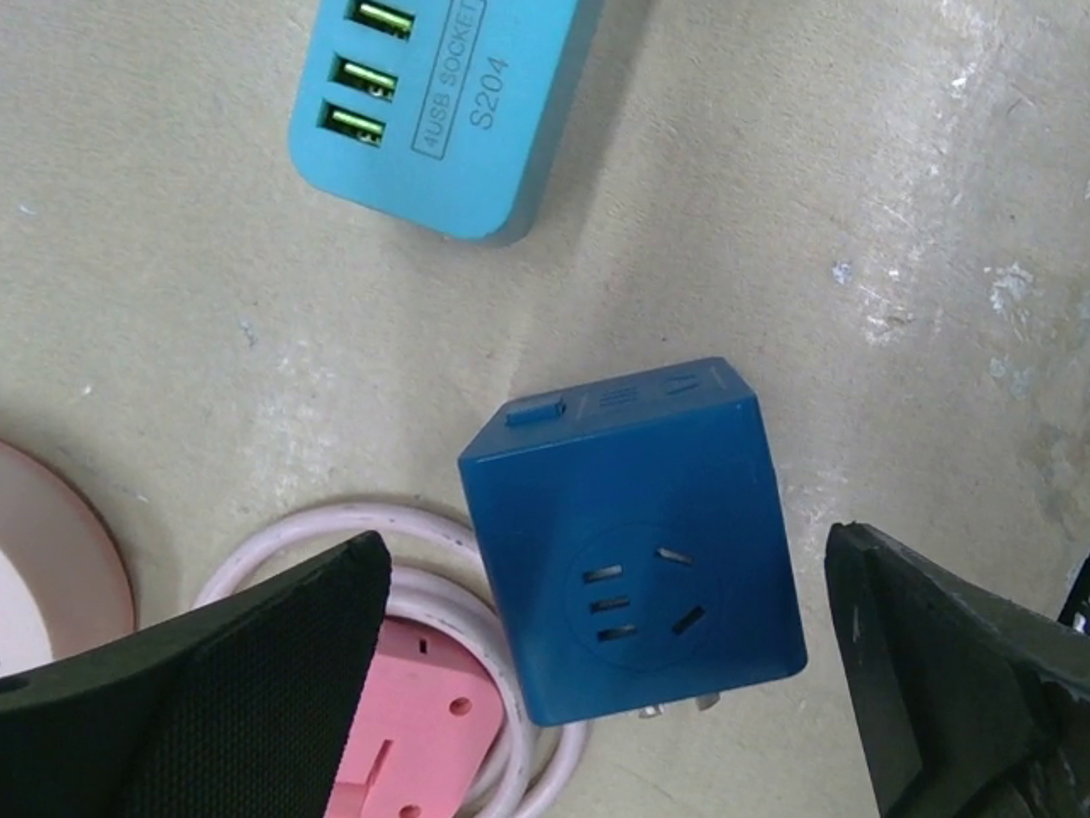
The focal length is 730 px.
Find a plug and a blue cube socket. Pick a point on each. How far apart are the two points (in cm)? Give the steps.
Plug: at (431, 708), depth ≈ 18.7 cm
Blue cube socket: at (617, 476), depth ≈ 13.4 cm
Difference in the image plane ≈ 8.2 cm
Depth difference = 18.7 − 13.4 = 5.3 cm
Distance = √(difference in the image plane² + depth difference²) = √(8.2² + 5.3²) = 9.8 cm
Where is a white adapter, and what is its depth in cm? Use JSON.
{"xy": [26, 580], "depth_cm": 16.9}
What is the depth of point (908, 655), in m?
0.10
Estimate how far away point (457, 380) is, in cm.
19.1
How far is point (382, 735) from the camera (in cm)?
18.5
